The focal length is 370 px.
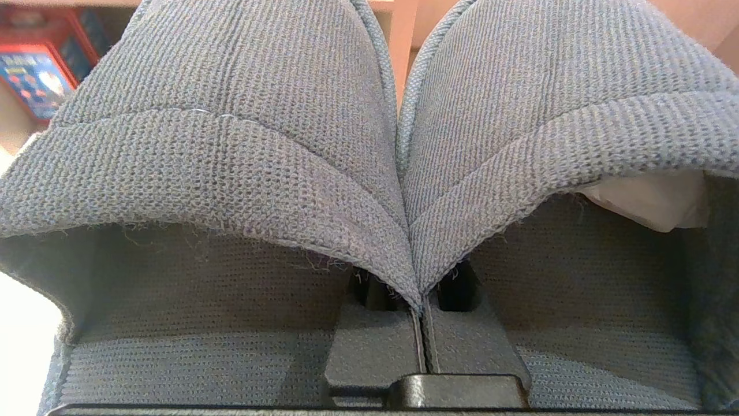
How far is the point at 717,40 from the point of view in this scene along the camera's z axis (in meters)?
1.203
